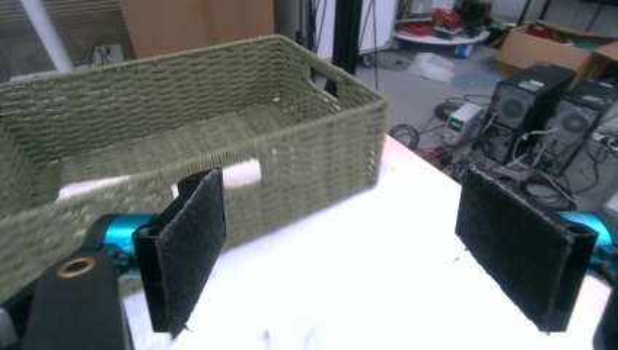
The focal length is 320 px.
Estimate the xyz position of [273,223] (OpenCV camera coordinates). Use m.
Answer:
(-0.037, 0.052, 0.340)

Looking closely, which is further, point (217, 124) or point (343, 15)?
point (343, 15)

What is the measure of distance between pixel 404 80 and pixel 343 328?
218.4 centimetres

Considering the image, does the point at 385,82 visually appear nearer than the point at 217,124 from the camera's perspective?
No

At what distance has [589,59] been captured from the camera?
183.3cm

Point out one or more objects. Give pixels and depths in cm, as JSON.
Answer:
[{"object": "cloth", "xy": [241, 174], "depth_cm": 39.7}, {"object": "basket", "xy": [181, 102], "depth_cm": 47.1}]

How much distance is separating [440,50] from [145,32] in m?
2.253

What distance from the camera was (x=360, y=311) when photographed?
0.282 meters

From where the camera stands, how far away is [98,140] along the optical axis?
44.0 centimetres

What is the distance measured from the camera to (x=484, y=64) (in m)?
2.436

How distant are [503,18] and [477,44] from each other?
1.047 ft

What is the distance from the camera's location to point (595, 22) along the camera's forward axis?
7.669ft

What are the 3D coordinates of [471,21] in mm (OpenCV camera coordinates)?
(1374, -1297, 2635)

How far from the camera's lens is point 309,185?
0.339 metres

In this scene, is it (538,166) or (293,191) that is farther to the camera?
(538,166)

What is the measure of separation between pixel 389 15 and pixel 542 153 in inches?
54.28

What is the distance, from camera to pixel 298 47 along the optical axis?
0.452 meters

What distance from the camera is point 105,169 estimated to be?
1.373ft
